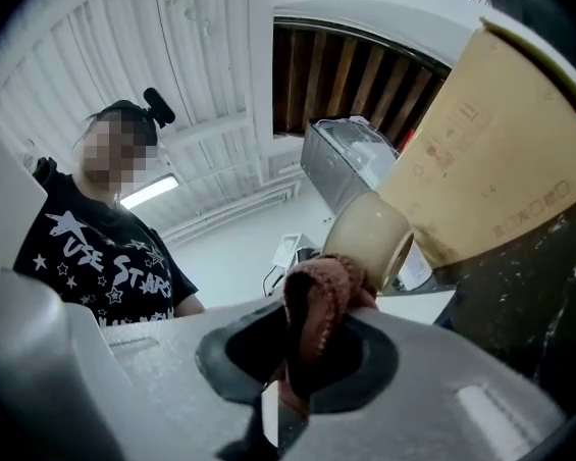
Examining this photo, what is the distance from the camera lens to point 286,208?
2.94m

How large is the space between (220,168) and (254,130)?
0.77m

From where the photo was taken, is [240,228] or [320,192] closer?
[320,192]

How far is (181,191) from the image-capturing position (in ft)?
6.66

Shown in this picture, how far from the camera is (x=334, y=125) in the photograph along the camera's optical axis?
99.2cm

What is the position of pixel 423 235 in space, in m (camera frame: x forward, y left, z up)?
(0.362, -0.398, -0.019)

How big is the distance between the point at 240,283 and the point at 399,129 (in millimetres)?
3158

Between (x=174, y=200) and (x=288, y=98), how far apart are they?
2138 millimetres

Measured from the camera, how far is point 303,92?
4.475 feet

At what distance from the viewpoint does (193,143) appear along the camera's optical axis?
140.6 centimetres

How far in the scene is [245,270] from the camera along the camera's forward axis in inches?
98.32

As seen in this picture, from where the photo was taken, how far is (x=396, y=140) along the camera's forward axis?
155.4 cm

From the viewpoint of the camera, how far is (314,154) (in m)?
1.13

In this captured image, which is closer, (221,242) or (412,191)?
(412,191)

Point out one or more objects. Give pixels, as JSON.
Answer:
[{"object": "bunched reddish-brown knitted cloth", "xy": [319, 291]}]

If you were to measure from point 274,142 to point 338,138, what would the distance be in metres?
1.14

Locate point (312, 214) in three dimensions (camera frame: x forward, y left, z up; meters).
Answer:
(2.913, -0.468, 0.302)

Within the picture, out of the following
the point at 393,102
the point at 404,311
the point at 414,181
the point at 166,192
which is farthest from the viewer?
the point at 166,192
